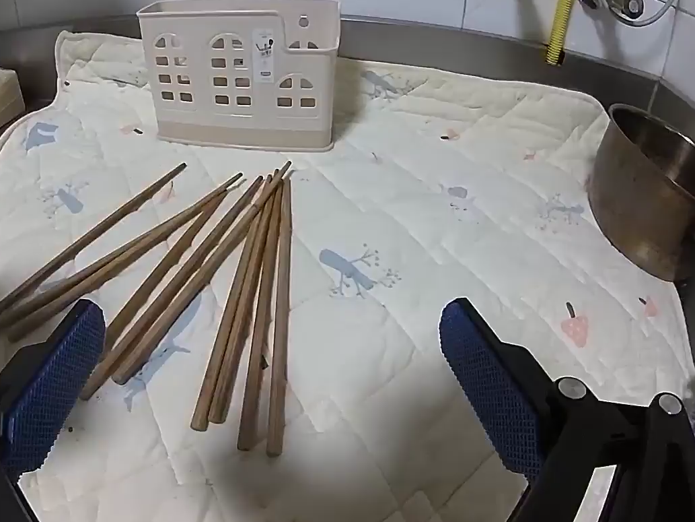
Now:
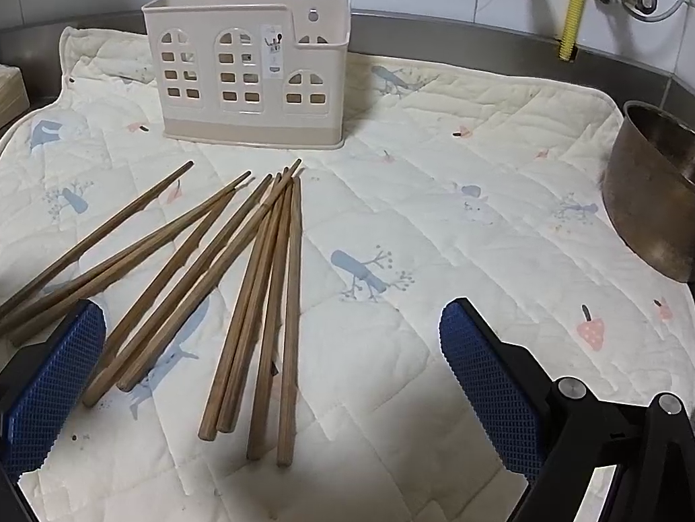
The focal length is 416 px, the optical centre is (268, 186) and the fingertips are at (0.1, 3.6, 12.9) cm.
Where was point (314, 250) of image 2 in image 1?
[303, 248]
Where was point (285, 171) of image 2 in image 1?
[276, 173]
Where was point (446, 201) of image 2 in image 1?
[433, 201]
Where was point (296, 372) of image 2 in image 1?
[285, 366]
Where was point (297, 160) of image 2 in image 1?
[287, 162]
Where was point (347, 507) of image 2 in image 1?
[336, 497]
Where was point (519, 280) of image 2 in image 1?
[504, 278]
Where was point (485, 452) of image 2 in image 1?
[472, 445]
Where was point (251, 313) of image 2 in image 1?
[241, 309]
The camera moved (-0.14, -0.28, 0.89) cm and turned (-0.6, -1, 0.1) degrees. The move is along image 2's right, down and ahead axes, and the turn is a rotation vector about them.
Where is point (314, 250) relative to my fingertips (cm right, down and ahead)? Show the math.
Match in image 1: (303, 248)
Lens distortion: small
Corrected for the turn = (303, 248) rotated by (0.6, 1, -0.1) degrees = (310, 244)
Disparity in y = 244 − 250 = -6 px, too small to triangulate
Depth ≈ 29.5 cm
Right of the camera = (x − centre x) × depth ÷ focal length = (314 − 268) × 29.5 ÷ 416 = 3.3 cm
Down from the camera = (y − centre y) × depth ÷ focal length = (250 − 186) × 29.5 ÷ 416 = 4.5 cm
From the fingertips = (right, down, depth) − fingertips = (3.3, 4.5, 29.5) − (0.1, 3.6, 12.9) = (3.2, 0.9, 16.6) cm
Is that point where the fingertips would close? no
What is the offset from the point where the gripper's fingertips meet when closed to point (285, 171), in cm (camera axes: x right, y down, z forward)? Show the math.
Match in image 1: (276, 173)
Lens distortion: small
Corrected for the turn = (276, 173) rotated by (0.6, 1, -0.1) degrees = (283, 169)
Disparity in x = 283 − 285 = -2 px, too small to triangulate
Depth ≈ 36.8 cm
Right of the camera = (x − centre x) × depth ÷ focal length = (285 − 268) × 36.8 ÷ 416 = 1.5 cm
Down from the camera = (y − centre y) × depth ÷ focal length = (171 − 186) × 36.8 ÷ 416 = -1.3 cm
From the fingertips = (right, down, depth) − fingertips = (1.5, -1.3, 36.8) − (0.1, 3.6, 12.9) = (1.4, -4.9, 23.9) cm
Is that point where the fingertips would close? no
